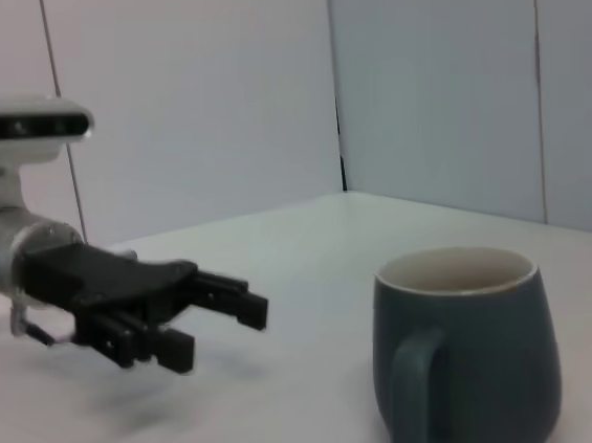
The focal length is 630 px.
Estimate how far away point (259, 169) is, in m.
0.99
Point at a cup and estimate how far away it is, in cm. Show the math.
Position in the image: (467, 340)
Edge pixels: (373, 344), (556, 344)
Apparent span = 556 - 373 = 183 px
Real span ~ 8.9 cm
Distance = focal length * real span / apparent span = 630 * 8.9 / 183 = 30.6 cm
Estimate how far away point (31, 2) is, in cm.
79.0
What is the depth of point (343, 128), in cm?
104.4
